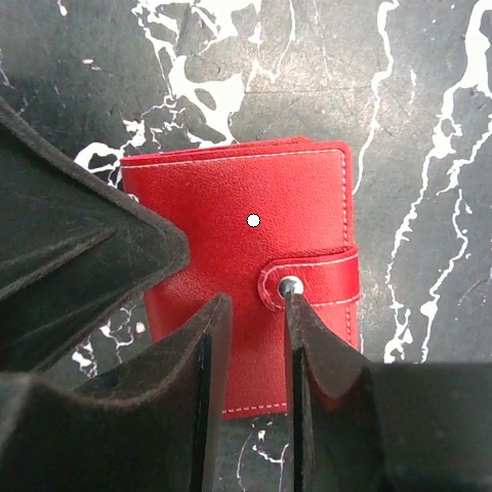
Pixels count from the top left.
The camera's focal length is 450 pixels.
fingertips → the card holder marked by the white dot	3.1 centimeters.
